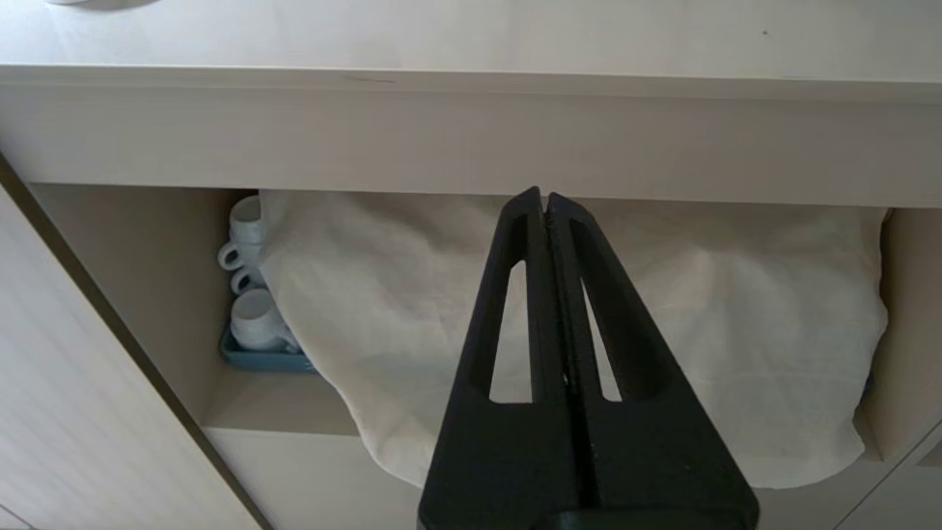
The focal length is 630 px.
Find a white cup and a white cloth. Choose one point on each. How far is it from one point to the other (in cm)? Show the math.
White cup: pixel (260, 329), depth ≈ 77.2 cm
White cloth: pixel (753, 273), depth ≈ 65.4 cm
Difference across the image ≈ 56.1 cm
Depth difference = 77.2 − 65.4 = 11.8 cm
Total distance = √(difference across the image² + depth difference²) = √(56.1² + 11.8²) = 57.3 cm
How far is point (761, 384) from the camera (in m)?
0.71
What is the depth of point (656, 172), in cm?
42.8
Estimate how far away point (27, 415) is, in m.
0.73
